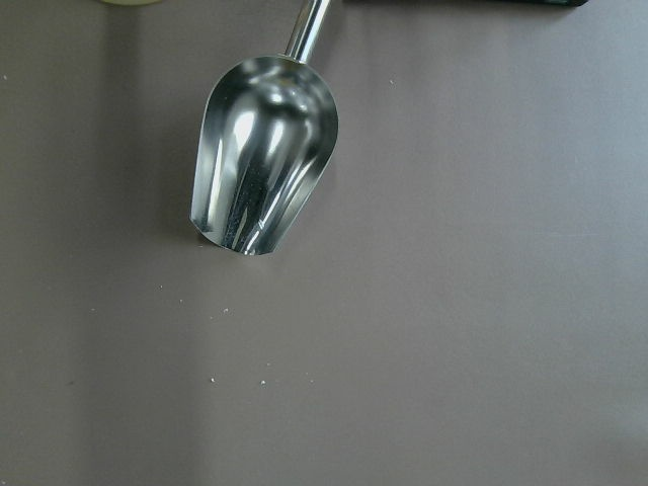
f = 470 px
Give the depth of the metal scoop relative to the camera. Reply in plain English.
Close to 34.9 cm.
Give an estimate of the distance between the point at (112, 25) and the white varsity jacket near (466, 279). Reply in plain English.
I don't see a white varsity jacket.
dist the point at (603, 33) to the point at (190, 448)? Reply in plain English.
Close to 48.4 cm.
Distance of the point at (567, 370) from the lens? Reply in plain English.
It's 39.2 cm away.
